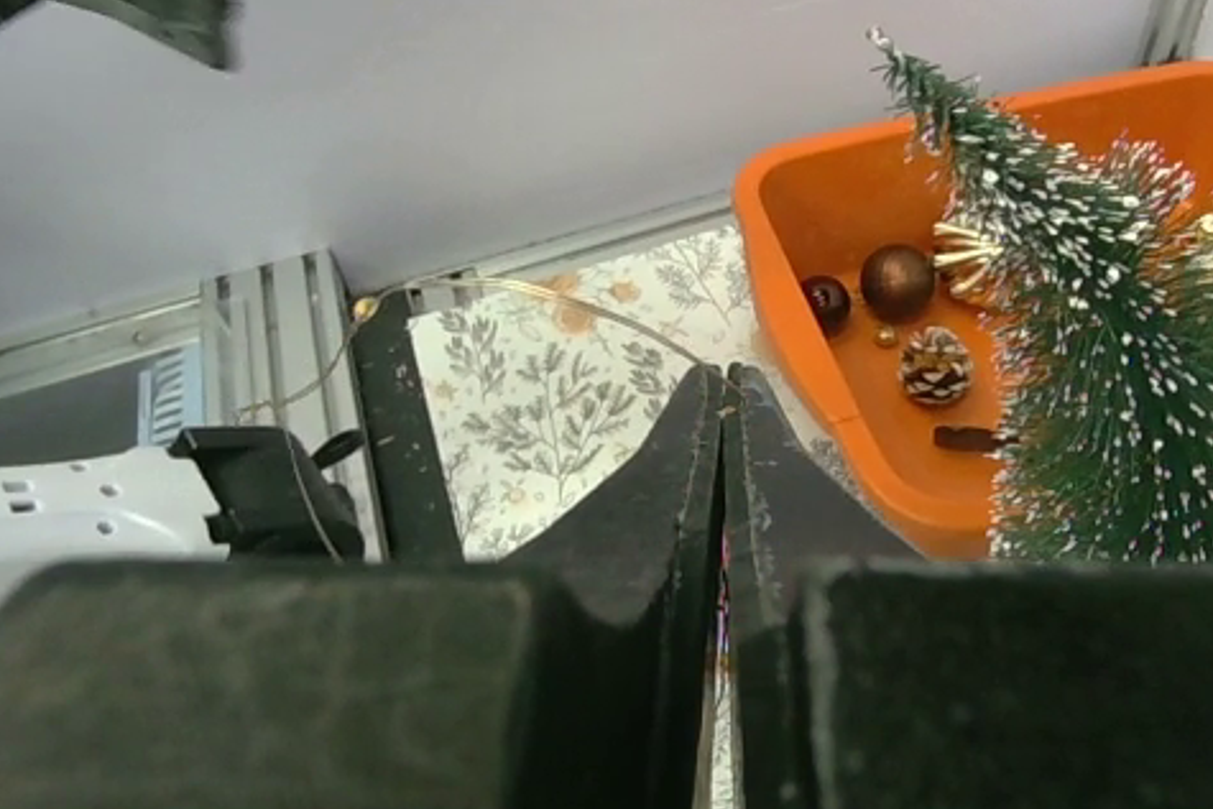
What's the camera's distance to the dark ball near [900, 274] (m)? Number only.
0.623
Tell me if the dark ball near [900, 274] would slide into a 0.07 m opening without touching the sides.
yes
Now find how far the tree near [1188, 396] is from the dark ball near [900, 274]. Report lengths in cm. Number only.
42.4
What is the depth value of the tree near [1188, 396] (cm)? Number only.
20.0
